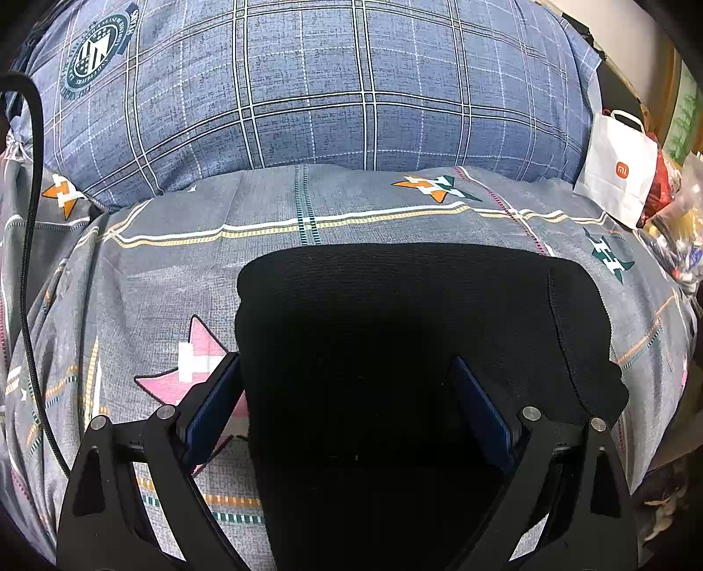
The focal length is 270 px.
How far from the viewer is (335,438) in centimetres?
9.0

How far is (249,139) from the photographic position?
0.955 ft

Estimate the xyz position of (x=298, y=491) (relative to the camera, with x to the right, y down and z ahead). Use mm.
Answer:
(-19, 76, 79)

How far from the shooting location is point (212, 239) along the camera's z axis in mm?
207

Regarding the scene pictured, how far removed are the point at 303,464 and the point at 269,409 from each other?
0.97 inches

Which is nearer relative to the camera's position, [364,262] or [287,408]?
[287,408]

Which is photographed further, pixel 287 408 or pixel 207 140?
pixel 207 140

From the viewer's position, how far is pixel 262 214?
233mm

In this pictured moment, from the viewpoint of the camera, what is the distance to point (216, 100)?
24.5cm

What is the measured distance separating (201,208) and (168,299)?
12.3cm

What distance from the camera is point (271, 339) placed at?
99 mm

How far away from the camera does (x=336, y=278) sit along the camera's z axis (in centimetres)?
10.8

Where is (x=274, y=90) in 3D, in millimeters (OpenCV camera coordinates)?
(-90, -242, 259)

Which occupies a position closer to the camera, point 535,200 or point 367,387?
point 367,387

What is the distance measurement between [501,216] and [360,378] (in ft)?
0.852

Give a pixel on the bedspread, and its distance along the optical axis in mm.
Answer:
(176, 272), 180 mm

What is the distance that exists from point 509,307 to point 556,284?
0.043 m

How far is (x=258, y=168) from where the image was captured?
0.326 meters
